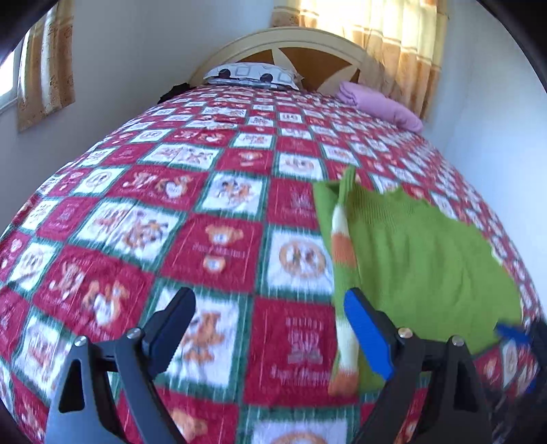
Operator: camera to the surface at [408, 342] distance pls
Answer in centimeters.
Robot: 6.1 centimeters
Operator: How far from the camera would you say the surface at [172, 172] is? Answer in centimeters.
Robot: 30.5 centimeters
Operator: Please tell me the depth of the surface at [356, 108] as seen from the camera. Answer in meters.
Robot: 0.993 meters
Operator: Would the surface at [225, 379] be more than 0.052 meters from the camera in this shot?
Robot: yes
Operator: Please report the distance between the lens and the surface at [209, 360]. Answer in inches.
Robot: 5.3 inches
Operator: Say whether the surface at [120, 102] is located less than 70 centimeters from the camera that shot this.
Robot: no
